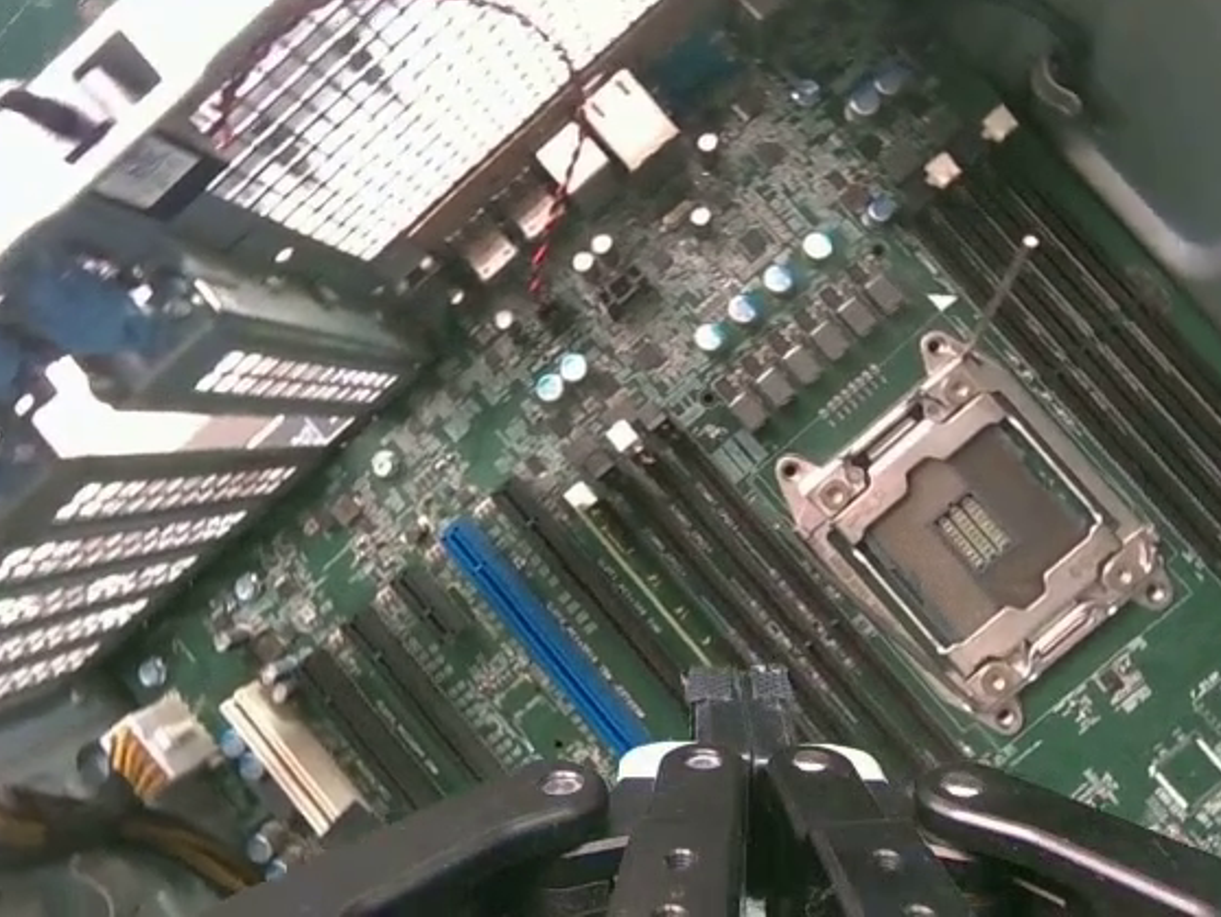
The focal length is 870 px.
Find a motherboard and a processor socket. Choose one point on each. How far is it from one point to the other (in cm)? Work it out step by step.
Motherboard: pixel (836, 401), depth ≈ 25.5 cm
Processor socket: pixel (963, 521), depth ≈ 25.0 cm
Difference in the image plane ≈ 5.0 cm
Depth difference = 25.5 - 25.0 = 0.5 cm
Distance = sqrt(difference in the image plane^2 + depth difference^2) = sqrt(5.0^2 + 0.5^2) = 5.0 cm
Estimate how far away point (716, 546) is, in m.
0.252
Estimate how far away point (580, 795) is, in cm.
9.8
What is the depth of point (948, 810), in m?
0.097
